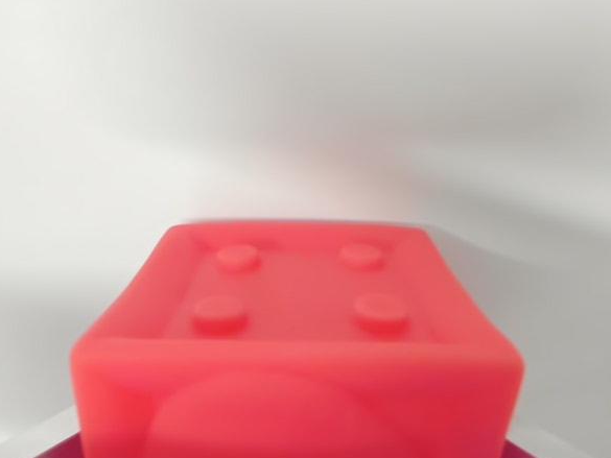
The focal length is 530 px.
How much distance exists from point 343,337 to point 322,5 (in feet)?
0.22

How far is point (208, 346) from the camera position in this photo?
0.222ft

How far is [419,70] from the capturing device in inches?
4.23

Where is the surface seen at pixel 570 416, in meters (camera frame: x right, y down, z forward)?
(0.065, 0.046, 0.131)

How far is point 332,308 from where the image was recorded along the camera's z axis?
0.258ft

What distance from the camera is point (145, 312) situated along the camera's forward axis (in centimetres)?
7.5

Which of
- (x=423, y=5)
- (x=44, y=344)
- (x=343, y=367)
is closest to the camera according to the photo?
(x=343, y=367)

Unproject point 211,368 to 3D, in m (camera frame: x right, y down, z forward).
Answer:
(-0.012, 0.018, 0.067)

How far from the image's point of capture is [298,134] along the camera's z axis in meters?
0.11

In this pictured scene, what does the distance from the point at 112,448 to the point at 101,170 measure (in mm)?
61

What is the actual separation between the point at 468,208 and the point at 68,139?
0.284ft

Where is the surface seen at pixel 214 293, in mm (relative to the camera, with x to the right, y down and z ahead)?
(-14, 10, 82)

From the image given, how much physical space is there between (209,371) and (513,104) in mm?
82

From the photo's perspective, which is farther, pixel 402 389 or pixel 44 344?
pixel 44 344

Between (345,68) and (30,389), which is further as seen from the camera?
(30,389)

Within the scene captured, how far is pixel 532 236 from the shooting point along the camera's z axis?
4.63 inches

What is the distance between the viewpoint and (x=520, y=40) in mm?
106

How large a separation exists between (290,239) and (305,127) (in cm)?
2.5

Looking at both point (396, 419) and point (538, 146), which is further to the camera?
point (538, 146)

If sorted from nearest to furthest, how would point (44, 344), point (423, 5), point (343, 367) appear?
point (343, 367)
point (423, 5)
point (44, 344)

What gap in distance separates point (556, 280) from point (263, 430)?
8.1 cm

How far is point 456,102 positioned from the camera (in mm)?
109

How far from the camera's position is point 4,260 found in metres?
0.12
